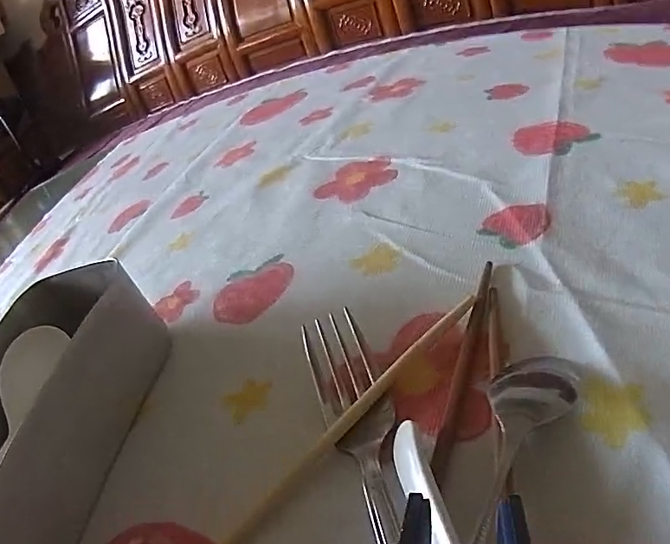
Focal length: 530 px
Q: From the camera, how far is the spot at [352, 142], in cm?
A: 39.8
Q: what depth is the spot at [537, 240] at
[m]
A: 0.229
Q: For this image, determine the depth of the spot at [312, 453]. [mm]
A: 183
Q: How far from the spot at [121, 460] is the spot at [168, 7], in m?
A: 1.551
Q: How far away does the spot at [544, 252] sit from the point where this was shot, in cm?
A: 22.1
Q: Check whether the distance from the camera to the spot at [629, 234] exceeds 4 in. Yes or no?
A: yes
